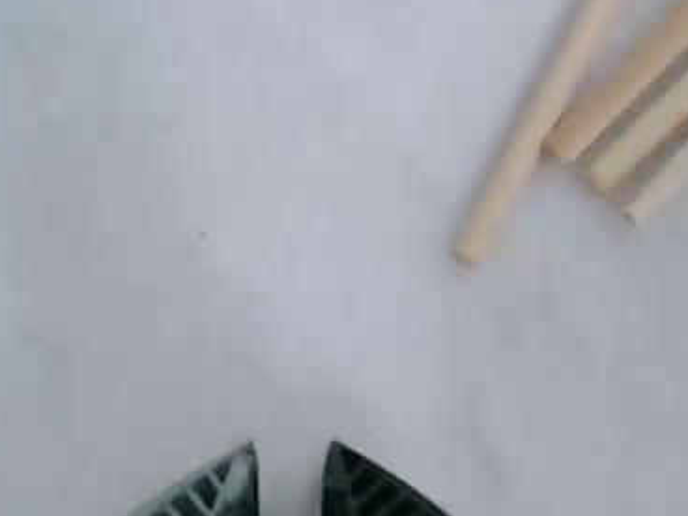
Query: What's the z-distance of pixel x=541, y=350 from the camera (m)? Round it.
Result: Maybe 0.15 m.
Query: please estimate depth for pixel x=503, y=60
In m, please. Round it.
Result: The camera is 0.16 m from pixel x=503, y=60.
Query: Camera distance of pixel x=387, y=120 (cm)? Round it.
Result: Close to 16 cm.
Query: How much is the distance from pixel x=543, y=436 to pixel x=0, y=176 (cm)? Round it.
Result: Estimated: 12 cm.
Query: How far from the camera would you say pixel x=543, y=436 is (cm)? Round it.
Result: About 15 cm.
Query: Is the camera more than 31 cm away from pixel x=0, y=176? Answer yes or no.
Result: No
